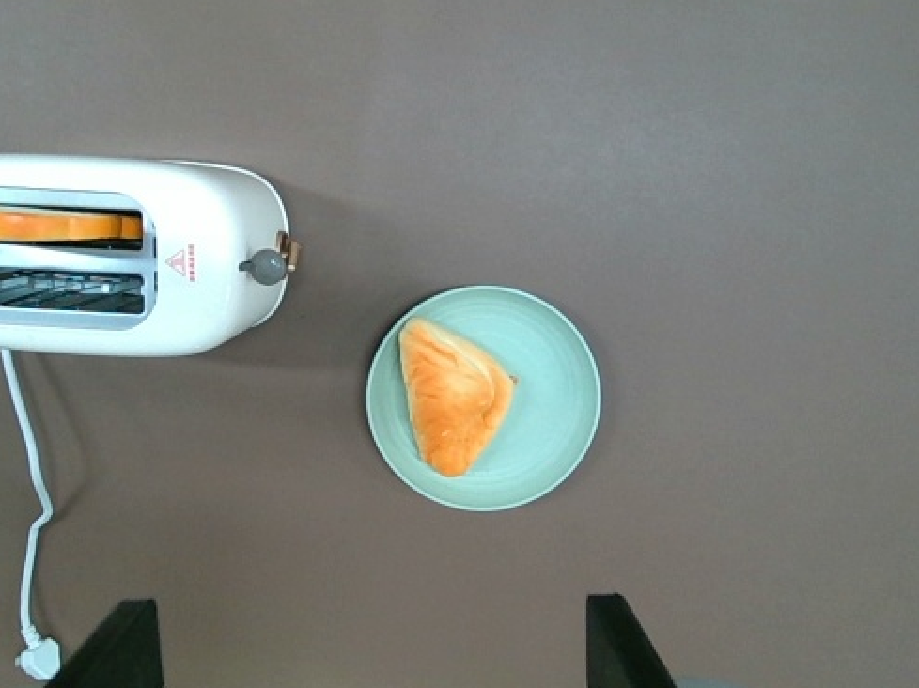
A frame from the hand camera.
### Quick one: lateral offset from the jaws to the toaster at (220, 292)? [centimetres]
Something like 12.5cm to the left.

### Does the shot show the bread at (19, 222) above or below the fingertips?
The bread at (19, 222) appears above the fingertips in the shot.

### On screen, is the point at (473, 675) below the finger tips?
Yes.

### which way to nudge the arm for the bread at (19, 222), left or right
Hmm, left.

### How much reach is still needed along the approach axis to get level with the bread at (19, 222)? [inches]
10.5in.

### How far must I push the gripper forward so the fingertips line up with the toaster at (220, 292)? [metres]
About 0.325m.

